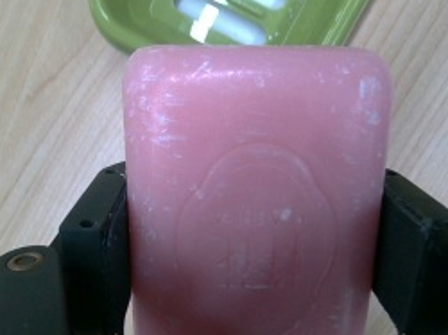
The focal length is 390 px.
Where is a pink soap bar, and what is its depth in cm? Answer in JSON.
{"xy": [257, 120], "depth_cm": 7.6}
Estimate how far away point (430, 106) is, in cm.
16.9
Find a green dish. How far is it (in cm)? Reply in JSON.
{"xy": [155, 6], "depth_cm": 16.4}
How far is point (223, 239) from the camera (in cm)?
8.2
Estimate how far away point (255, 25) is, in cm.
16.5
